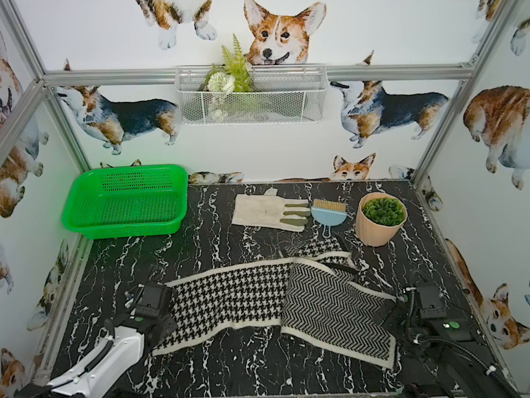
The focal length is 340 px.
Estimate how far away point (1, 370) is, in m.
0.772
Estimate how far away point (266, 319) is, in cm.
90.5
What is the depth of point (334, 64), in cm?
95.1
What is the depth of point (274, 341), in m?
0.880
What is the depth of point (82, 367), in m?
0.496
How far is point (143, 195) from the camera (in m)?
1.210
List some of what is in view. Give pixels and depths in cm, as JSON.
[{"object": "green plastic basket", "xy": [100, 202], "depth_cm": 118.5}, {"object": "artificial fern and white flowers", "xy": [231, 78], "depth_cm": 83.3}]
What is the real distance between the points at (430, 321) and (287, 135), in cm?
71.3
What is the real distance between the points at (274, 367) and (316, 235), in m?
0.432
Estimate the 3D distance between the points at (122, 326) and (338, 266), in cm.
60.1
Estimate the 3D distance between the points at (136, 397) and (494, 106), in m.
1.124
